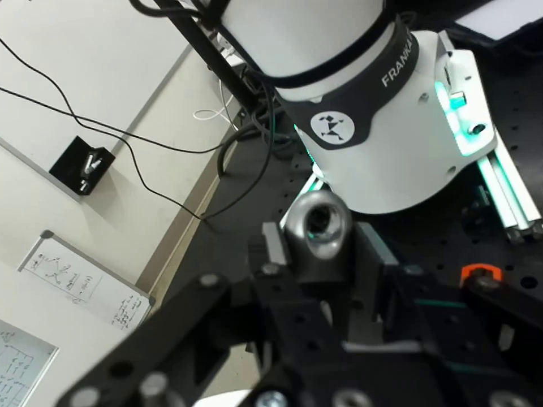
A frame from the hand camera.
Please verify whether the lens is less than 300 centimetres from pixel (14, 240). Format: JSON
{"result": true}
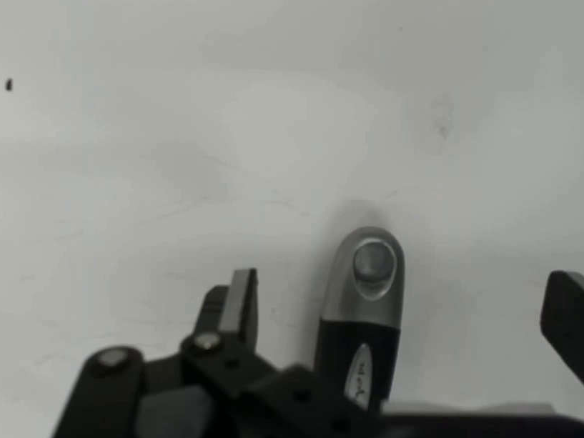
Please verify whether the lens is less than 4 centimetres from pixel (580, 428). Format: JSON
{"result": false}
